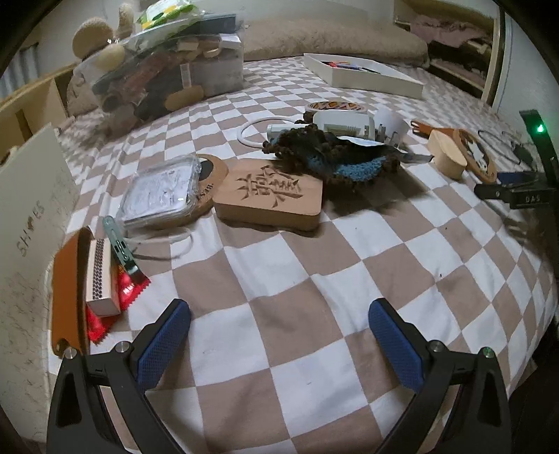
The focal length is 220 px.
- Find the depth of the matchbox-like box.
- I'd estimate 10.1 centimeters.
- What's the carved wooden block's width?
- 7.5 centimeters or so.
